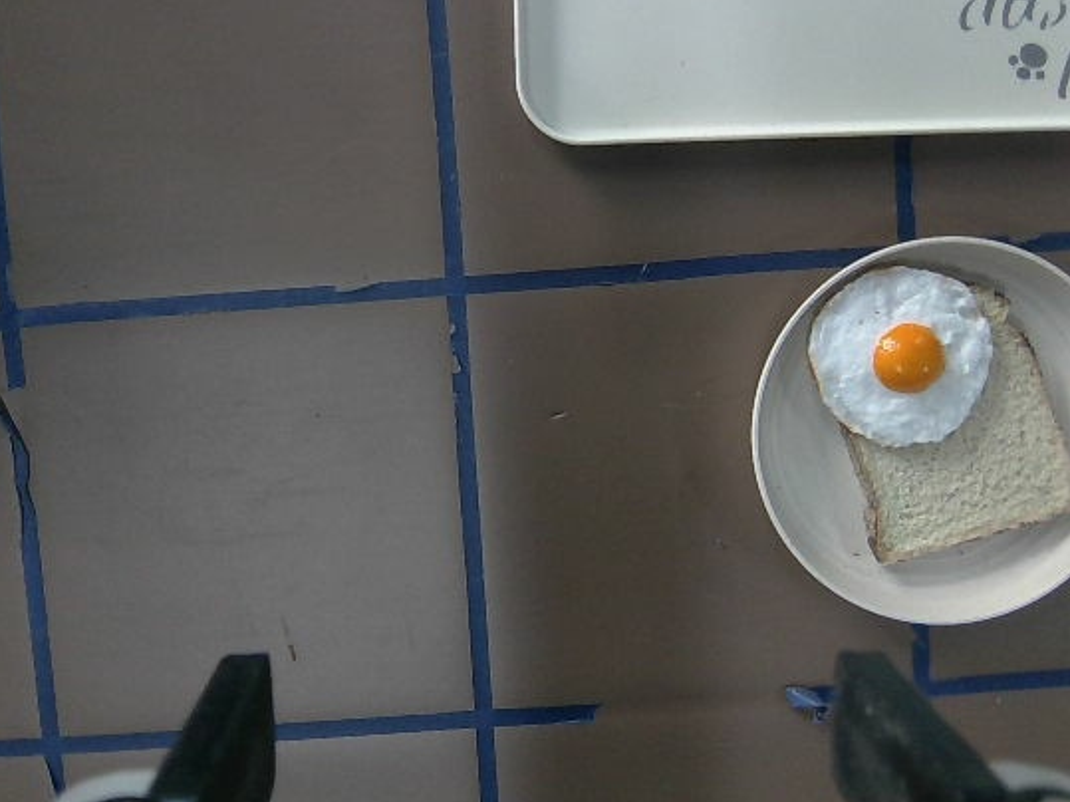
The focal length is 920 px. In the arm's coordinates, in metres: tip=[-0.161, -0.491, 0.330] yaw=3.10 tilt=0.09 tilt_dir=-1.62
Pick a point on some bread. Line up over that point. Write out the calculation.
Bread: at (999, 473)
Spot straight below the gripper: (502, 441)
Offset right in the image ~ 0.254 m
Offset up in the image ~ -0.019 m
Image right, in the arm's axes = (cos(yaw), sin(yaw)) = (cos(3.10), sin(3.10)) = (-0.999, 0.042)
Image up, in the arm's axes = (-sin(yaw), cos(yaw)) = (-0.042, -0.999)
Move = offset right * image right + offset up * image up = 0.254 * (-0.999, 0.042) + (-0.019) * (-0.042, -0.999) = (-0.253, 0.030) m
Goal = tip + move = (-0.161, -0.491) + (-0.253, 0.030) = (-0.414, -0.461) m
Length of the move = sqrt((-0.253)**2 + 0.030**2) = 0.255 m
Already lined up (within 0.02 m)? 0.255 >= 0.02, so no
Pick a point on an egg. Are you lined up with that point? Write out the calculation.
Egg: at (898, 342)
Spot straight below the gripper: (502, 441)
Offset right in the image ~ 0.195 m
Offset up in the image ~ 0.049 m
Image right, in the arm's axes = (cos(yaw), sin(yaw)) = (cos(3.10), sin(3.10)) = (-0.999, 0.042)
Image up, in the arm's axes = (-sin(yaw), cos(yaw)) = (-0.042, -0.999)
Move = offset right * image right + offset up * image up = 0.195 * (-0.999, 0.042) + 0.049 * (-0.042, -0.999) = (-0.197, -0.041) m
Goal = tip + move = (-0.161, -0.491) + (-0.197, -0.041) = (-0.358, -0.532) m
Length of the move = sqrt((-0.197)**2 + (-0.041)**2) = 0.201 m
Lined up (within 0.02 m)? 0.201 >= 0.02, so no
